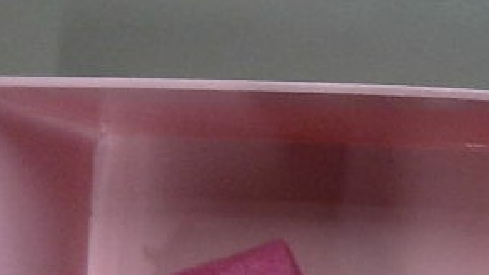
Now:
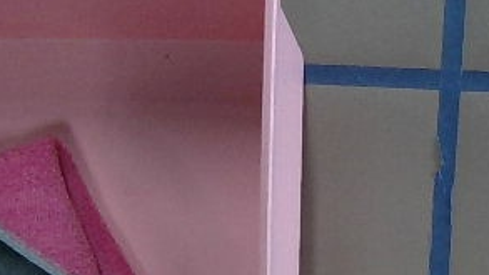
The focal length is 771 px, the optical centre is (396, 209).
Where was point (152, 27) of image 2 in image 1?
[387, 136]
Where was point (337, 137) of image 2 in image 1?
out of view
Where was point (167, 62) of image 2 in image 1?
[391, 166]
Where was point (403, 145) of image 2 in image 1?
out of view
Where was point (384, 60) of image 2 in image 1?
out of view
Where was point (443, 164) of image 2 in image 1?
out of view
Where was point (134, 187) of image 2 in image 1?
out of view
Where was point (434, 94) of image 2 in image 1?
out of view
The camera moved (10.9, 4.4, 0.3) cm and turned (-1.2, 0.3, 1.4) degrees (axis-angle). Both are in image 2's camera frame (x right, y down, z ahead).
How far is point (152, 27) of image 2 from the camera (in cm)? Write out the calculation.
Same point in image 1: (387, 136)
Lens distortion: small
With the camera's turn undone = (387, 136) rotated by (1.2, -0.3, -1.4) degrees = (381, 120)
Disparity in x = 381 - 152 = 229 px
Pixels from centre = 381 - 396 = -15 px
Depth = (focal length · move right - pixels from centre · move ahead) / disparity = (771 · 10.9 - (-15) · 0.3) / 229 = (8403.9 - (-4.5)) / 229 = 8408.4 / 229 = 36.7 cm
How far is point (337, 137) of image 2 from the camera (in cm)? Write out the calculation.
Same point in image 1: out of view, so can't triangulate
Depth by eye ≈ 38.3 cm
